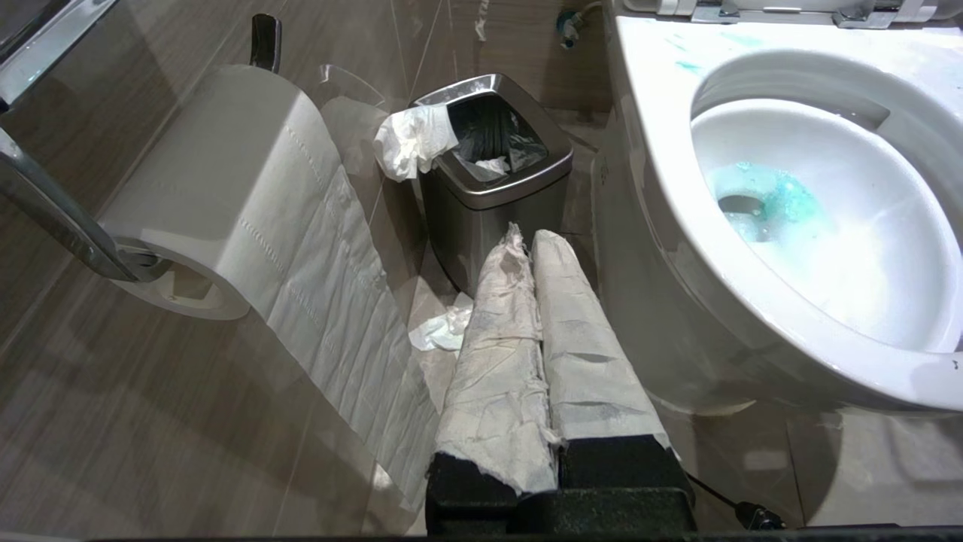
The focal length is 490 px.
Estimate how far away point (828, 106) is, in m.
0.597
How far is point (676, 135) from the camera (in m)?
0.493
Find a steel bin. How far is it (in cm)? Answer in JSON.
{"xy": [488, 204], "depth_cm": 63.5}
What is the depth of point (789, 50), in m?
0.564
